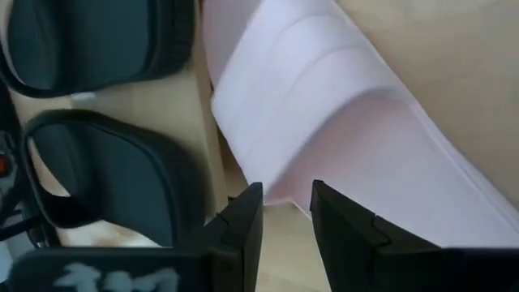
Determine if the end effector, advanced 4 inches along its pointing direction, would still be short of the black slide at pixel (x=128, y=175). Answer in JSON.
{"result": false}
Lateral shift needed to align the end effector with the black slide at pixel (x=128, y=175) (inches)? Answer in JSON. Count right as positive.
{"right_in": -4.2}
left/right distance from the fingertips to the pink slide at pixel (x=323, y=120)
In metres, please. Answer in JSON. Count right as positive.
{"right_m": 0.017}
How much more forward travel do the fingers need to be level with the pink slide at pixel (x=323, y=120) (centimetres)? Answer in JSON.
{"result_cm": 1.3}
